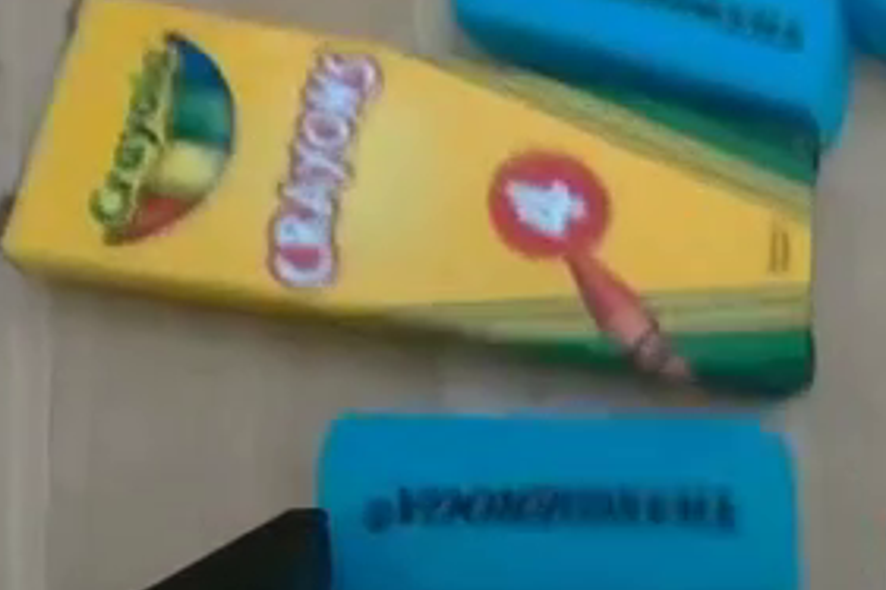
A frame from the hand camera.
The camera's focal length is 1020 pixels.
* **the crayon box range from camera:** 0.125 m.
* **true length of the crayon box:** 0.096 m.
